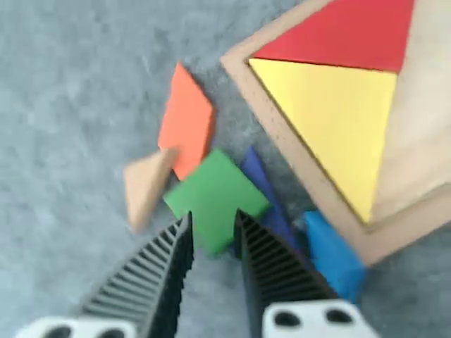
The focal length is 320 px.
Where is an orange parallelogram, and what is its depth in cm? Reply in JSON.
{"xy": [187, 122], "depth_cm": 15.8}
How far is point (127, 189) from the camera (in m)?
0.160
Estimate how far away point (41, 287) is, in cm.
16.8
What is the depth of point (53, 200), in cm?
17.6
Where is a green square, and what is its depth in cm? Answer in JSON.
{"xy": [215, 199], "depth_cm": 13.8}
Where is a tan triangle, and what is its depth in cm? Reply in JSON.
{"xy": [144, 184], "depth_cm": 15.8}
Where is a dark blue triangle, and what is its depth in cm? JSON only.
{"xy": [279, 220], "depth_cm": 14.0}
